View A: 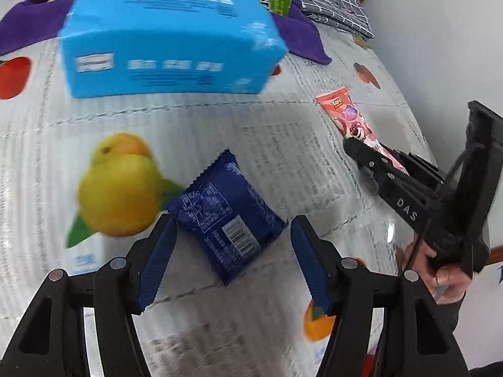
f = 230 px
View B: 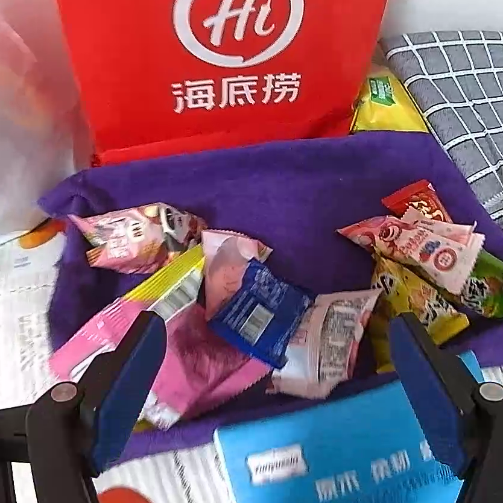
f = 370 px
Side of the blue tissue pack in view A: left.
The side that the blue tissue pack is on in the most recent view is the right.
